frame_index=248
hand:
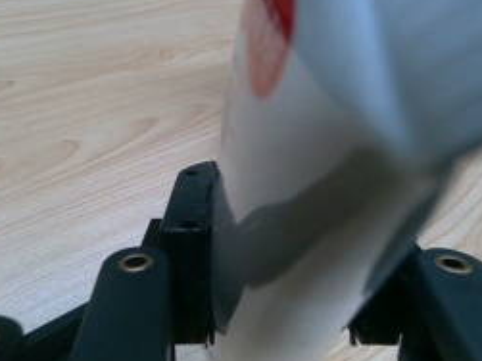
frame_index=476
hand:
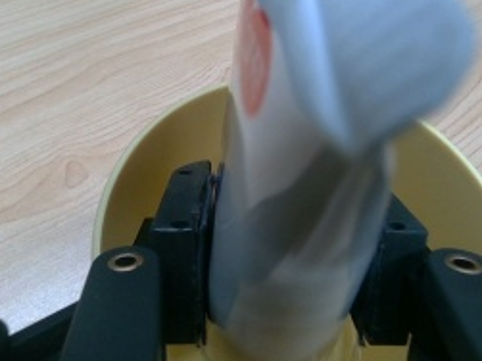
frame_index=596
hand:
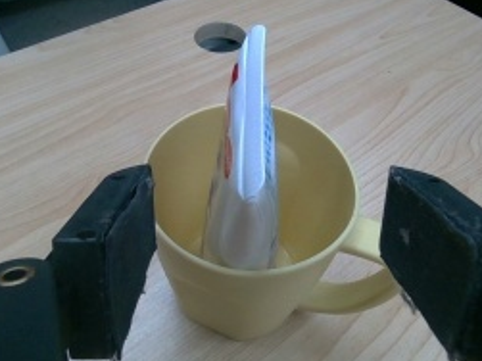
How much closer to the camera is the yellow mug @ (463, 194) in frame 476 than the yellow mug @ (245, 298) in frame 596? 77 mm
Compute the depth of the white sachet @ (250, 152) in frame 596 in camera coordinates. ~99 mm
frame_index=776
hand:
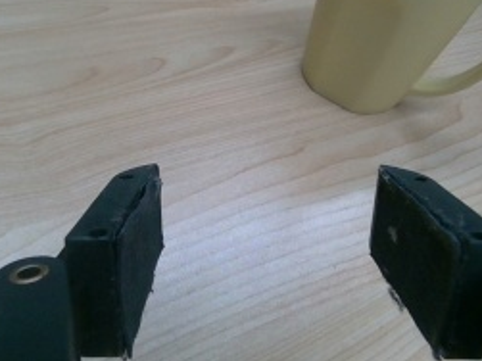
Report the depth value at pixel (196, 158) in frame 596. ~202 mm
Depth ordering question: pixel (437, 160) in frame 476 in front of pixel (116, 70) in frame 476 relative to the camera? Yes
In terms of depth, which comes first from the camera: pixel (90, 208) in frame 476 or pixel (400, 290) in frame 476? Pixel (400, 290) in frame 476
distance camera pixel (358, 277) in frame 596 ~253 mm
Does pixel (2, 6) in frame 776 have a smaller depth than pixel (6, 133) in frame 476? No
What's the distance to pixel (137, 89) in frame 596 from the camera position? ~341 mm
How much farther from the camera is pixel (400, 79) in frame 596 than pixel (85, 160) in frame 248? 140 mm
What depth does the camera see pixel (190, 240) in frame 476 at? ~75 mm
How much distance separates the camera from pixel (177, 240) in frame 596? ~214 mm
